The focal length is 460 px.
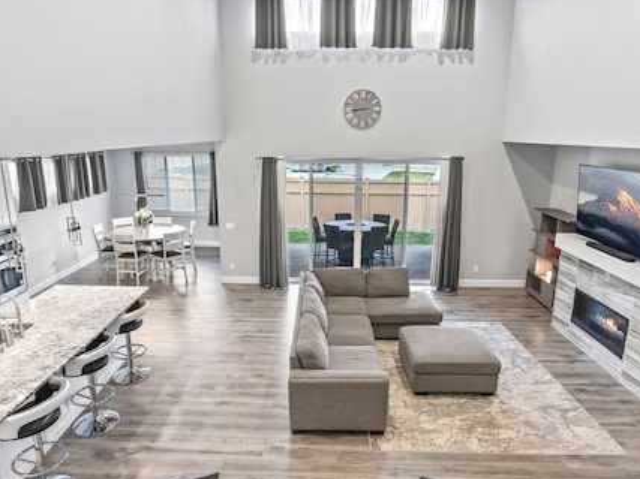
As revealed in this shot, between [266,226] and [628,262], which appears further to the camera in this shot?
[266,226]

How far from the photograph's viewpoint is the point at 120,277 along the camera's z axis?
29.7ft

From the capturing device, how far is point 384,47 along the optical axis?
7.87 metres

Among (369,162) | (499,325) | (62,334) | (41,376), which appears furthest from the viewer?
(369,162)

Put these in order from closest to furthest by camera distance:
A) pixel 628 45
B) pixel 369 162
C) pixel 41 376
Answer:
pixel 41 376 < pixel 628 45 < pixel 369 162

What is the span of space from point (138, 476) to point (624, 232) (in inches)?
230

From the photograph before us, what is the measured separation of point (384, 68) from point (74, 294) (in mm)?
5973

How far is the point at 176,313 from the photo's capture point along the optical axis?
7320 millimetres

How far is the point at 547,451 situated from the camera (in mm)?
4275

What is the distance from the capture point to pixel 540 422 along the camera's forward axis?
4.70m

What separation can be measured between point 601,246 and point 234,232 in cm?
581

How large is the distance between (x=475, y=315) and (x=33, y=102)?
6566 mm

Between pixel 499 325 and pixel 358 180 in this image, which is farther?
pixel 358 180

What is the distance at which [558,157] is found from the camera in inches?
324

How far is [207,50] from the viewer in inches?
281

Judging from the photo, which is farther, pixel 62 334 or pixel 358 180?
pixel 358 180

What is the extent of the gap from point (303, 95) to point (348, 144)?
1150 millimetres

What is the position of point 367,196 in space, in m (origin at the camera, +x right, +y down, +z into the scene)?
(0.87, -0.78, 8.61)

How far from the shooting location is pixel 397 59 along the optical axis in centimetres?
798

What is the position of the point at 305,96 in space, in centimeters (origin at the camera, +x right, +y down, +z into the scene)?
(-27, -247, 809)

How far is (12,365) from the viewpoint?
11.4ft

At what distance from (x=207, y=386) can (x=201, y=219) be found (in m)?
6.78

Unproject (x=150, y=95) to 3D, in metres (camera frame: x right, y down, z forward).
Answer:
(-1.89, -1.61, 5.14)
